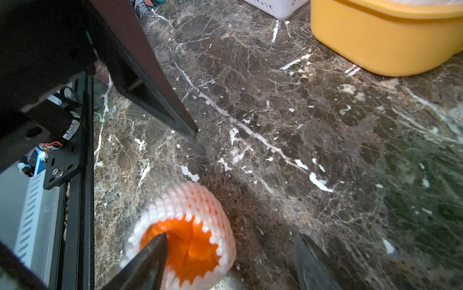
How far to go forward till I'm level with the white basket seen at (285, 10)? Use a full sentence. Moving straight along its axis, the tool tip reaches the level of the white basket seen at (285, 10) after 0.227 m.
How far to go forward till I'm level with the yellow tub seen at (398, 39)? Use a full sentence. Moving straight along its axis, the tool tip reaches the level of the yellow tub seen at (398, 39) after 0.089 m.
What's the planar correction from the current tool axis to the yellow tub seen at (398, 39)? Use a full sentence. The in-plane displacement from the gripper axis to the yellow tub seen at (398, 39) amounts to 0.132 m right and 0.103 m up.
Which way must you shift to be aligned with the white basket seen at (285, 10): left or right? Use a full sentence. Compared with the jaws, the white basket seen at (285, 10) is off to the right.
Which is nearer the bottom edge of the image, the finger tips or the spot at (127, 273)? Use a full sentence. The spot at (127, 273) is closer to the bottom edge than the finger tips.
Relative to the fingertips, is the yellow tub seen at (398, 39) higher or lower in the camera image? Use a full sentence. In the camera image, the yellow tub seen at (398, 39) appears higher than the fingertips.
